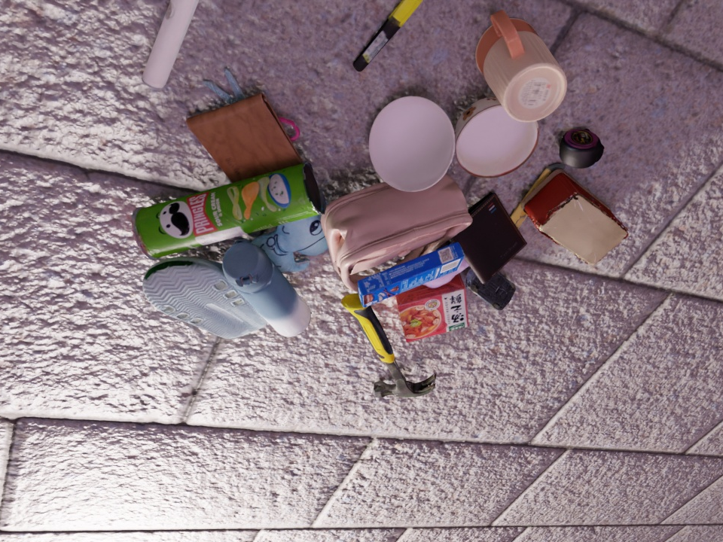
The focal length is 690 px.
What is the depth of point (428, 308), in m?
1.144
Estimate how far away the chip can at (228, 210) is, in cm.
88.1
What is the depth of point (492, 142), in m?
0.881
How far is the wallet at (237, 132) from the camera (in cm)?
85.0
